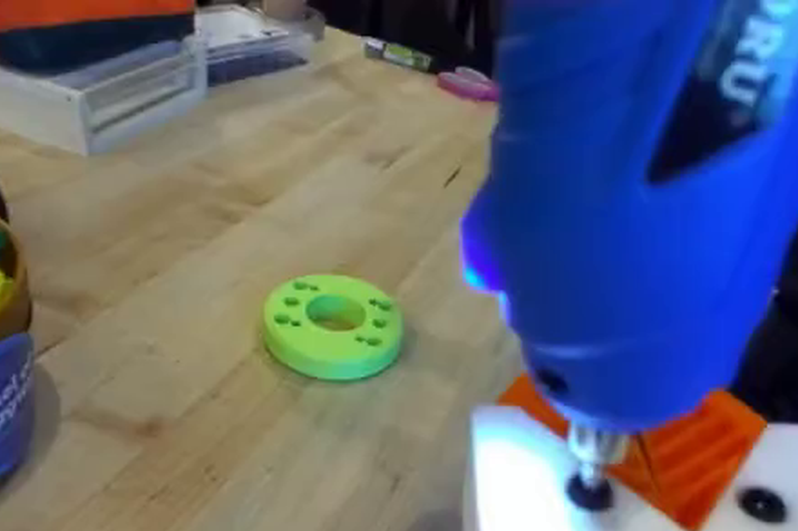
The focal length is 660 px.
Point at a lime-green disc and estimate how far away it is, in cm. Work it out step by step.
Position in the image: (332, 319)
Endpoints: (263, 328), (403, 328)
Size in the image = 403 - 263 = 140 px
Physical size ~ 8.5 cm
Distance from the camera = focal length * physical size / size in the image = 660 * 8.5 / 140 = 40.1 cm
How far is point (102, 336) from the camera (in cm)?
38.7
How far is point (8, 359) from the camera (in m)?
0.263
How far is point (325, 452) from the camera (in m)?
0.353
